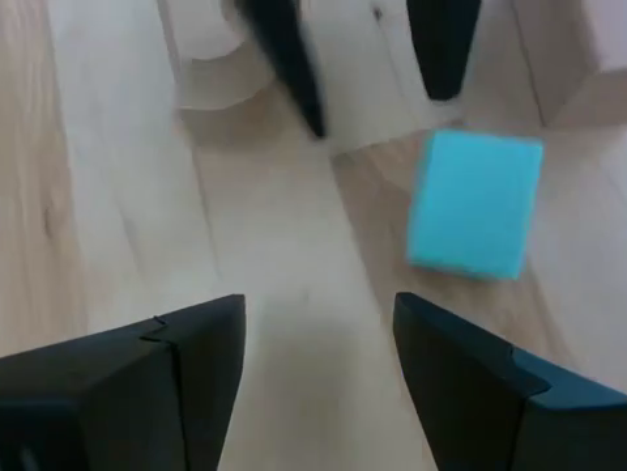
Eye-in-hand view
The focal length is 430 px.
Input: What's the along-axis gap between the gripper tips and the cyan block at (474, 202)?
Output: 16 mm.
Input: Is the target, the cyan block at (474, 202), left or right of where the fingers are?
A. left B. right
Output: B
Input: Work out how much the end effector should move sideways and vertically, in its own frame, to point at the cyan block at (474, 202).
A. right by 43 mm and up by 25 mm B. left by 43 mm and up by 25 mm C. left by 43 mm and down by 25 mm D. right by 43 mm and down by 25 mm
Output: A
